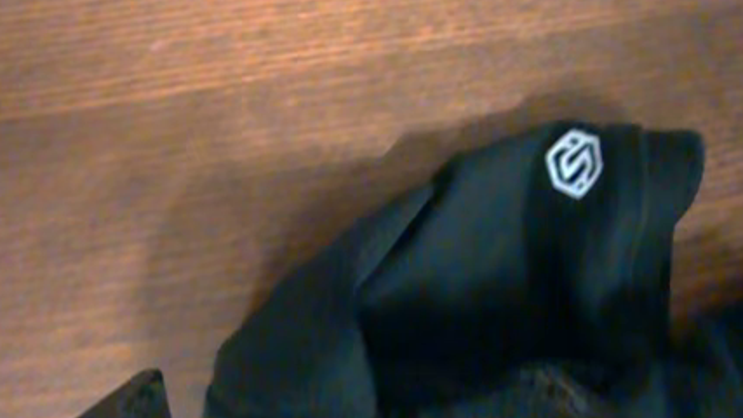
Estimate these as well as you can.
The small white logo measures 18 mm across.
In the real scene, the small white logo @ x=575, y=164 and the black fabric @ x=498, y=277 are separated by 40 mm, point to point.
